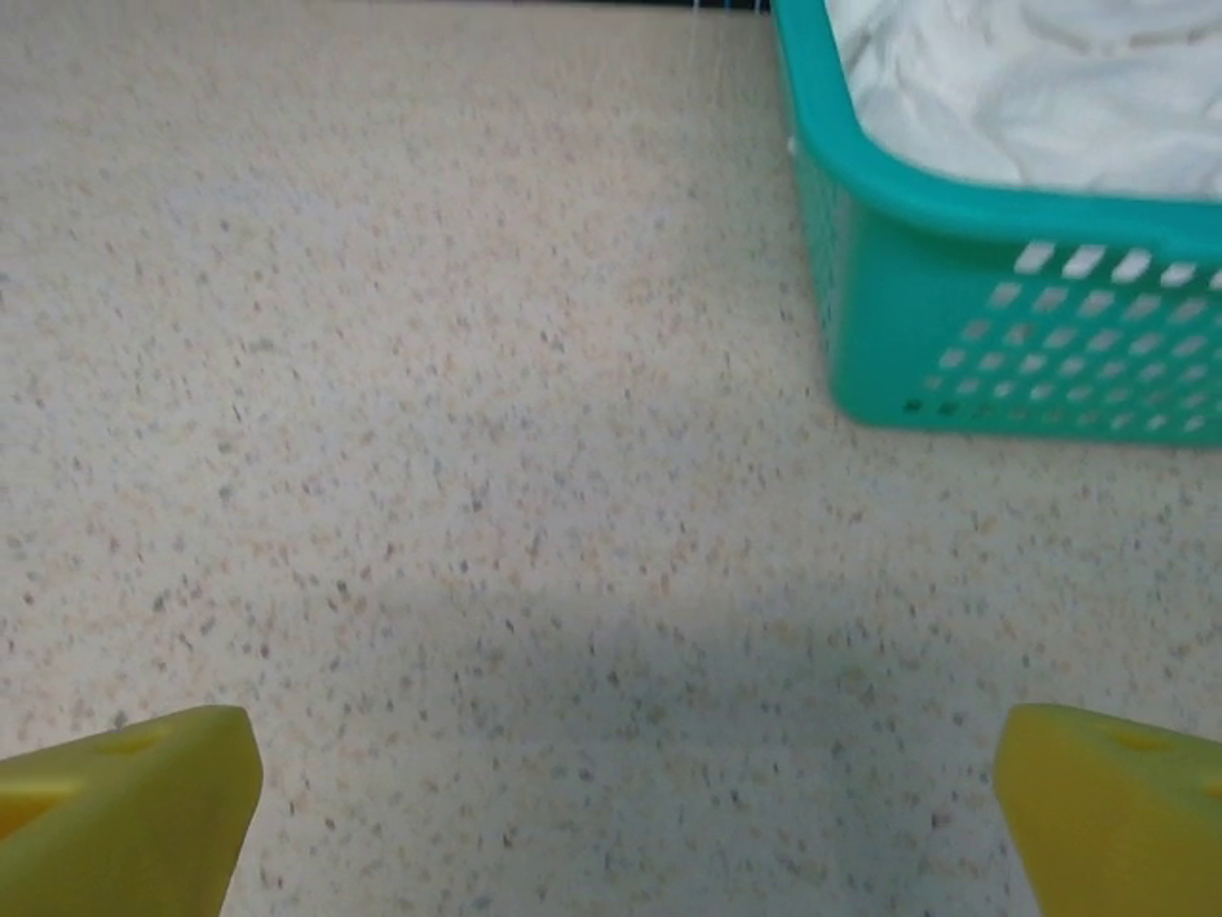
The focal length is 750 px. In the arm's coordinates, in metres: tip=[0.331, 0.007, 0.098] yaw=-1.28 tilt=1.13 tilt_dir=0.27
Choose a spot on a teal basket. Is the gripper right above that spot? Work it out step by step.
Teal basket: pixel (986, 310)
Going straight down, the gripper lands at: (608, 875)
Gap right in the picture ≈ 0.090 m
Gap up in the picture ≈ 0.111 m
Picture right, in the arm's axes = (cos(yaw), sin(yaw)) = (cos(-1.28), sin(-1.28)) = (0.287, -0.958)
Picture up, in the arm's axes = (-sin(yaw), cos(yaw)) = (0.958, 0.287)
Move = gap right · picture right + gap up · picture up = 0.090 · (0.287, -0.958) + 0.111 · (0.958, 0.287) = (0.132, -0.054) m
Goal = tip + move = (0.331, 0.007) + (0.132, -0.054) = (0.463, -0.047) m
Length of the move = √(0.132² + (-0.054)²) = 0.143 m
Lined up (within 0.02 m)? 0.143 ≥ 0.02, so no
